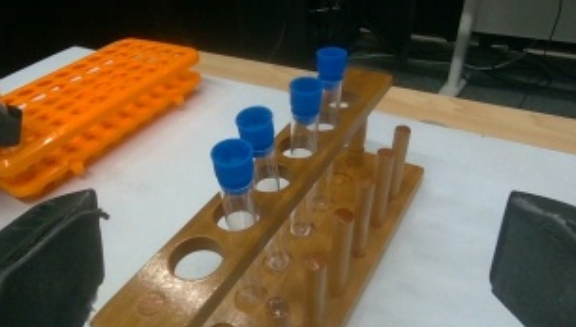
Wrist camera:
Q: Can you tell how far the surface at column 166, row 91 is from the camera? Give it in millimeters. Reply in plain English.
A: The surface at column 166, row 91 sits about 434 millimetres away.
Q: Quick one: depth of the surface at column 81, row 77? Give it in millimeters. Reply in plain English.
A: Roughly 419 millimetres.
Q: Does the surface at column 483, row 49 lie farther from the camera than the surface at column 434, row 175? (Y/N)
A: Y
Q: Estimate how far from the lens the surface at column 190, row 32 is. Give it in millimeters. Reply in plain English.
A: Looks like 1646 millimetres.
Q: how far away is the surface at column 483, row 49 from the surface at column 190, row 32
Give it in millimeters. Reply in plain English.
A: The distance is about 1362 millimetres.
Q: How far away does the surface at column 154, row 215 sit from the point where this was shot? Give it in millimeters. Reply in plain English.
A: Around 312 millimetres.
